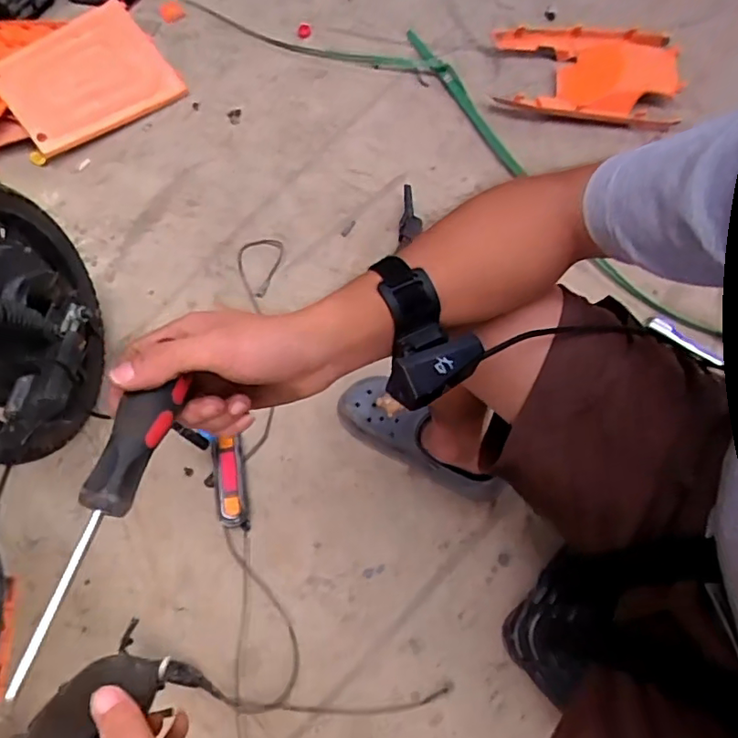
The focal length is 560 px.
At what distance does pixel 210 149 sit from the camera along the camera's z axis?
4.118 feet

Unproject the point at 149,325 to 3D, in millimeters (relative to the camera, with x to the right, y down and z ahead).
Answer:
(-410, -81, 1046)

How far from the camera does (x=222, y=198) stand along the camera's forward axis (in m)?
1.172

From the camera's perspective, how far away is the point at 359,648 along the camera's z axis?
2.488 feet

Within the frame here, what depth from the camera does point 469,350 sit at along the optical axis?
39.5 centimetres

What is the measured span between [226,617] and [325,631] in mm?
141

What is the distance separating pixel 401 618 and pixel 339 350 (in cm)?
54.0

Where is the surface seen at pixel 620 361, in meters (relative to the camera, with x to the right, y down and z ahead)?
(0.203, -0.006, 0.453)

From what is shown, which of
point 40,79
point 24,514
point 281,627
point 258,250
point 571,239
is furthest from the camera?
point 40,79

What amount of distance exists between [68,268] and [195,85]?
0.682m

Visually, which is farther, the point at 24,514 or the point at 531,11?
the point at 531,11

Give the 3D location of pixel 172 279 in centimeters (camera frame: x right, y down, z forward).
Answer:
(-37.0, -16.9, 105.5)

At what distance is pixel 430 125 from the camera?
1.238m

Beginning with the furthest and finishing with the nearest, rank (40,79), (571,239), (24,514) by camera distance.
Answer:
1. (40,79)
2. (24,514)
3. (571,239)

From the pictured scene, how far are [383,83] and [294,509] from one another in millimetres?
1013

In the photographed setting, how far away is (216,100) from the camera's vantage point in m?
1.339

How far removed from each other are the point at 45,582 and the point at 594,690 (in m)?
0.761

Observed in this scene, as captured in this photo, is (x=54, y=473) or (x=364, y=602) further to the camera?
(x=54, y=473)

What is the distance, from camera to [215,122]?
130.2 cm

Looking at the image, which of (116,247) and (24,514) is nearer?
(24,514)

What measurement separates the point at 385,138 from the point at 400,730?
109.4 cm

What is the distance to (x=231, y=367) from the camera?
1.065ft

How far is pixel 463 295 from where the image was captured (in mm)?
394
